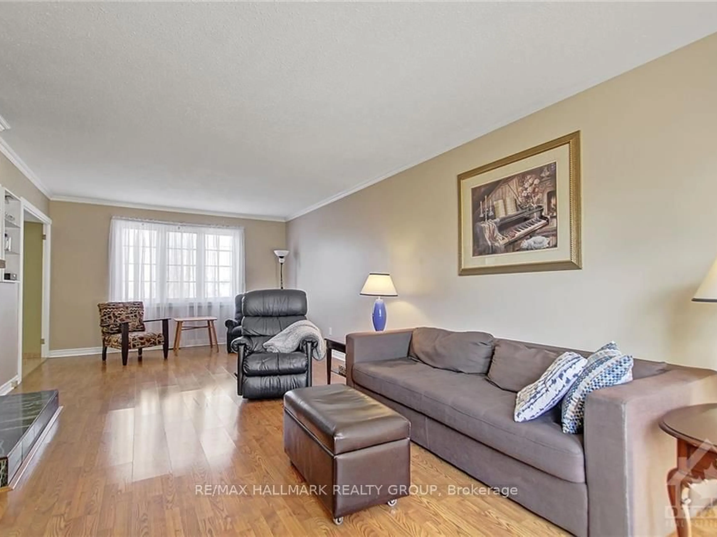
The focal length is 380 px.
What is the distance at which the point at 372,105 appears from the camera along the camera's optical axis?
2.81 m

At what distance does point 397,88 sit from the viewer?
2.57 meters

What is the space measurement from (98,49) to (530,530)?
333 centimetres

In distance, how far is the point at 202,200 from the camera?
5.98 m

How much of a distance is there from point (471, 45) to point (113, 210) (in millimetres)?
6134

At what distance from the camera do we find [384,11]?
1.84 meters

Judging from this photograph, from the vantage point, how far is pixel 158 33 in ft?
6.52

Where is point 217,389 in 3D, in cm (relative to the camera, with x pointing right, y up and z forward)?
(-149, -128, 398)

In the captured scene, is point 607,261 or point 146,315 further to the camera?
point 146,315

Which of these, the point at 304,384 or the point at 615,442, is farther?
the point at 304,384

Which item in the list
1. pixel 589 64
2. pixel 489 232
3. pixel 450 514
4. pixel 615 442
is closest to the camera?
pixel 615 442

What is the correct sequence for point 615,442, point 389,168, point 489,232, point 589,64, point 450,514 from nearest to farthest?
1. point 615,442
2. point 450,514
3. point 589,64
4. point 489,232
5. point 389,168

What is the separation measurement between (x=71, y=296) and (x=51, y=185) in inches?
67.7

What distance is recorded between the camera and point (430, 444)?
2412 millimetres

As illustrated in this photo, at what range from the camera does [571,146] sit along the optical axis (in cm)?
260

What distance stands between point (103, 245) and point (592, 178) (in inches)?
262

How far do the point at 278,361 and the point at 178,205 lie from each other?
13.3 ft

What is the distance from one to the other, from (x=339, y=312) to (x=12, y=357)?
375 cm

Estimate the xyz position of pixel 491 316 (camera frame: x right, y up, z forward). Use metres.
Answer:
(1.12, -0.40, 3.19)

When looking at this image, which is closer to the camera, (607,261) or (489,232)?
(607,261)

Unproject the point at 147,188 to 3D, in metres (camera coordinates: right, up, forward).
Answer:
(-2.93, 1.11, 5.21)

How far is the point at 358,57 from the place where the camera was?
2.20 m

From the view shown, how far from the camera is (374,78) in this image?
2.43 m
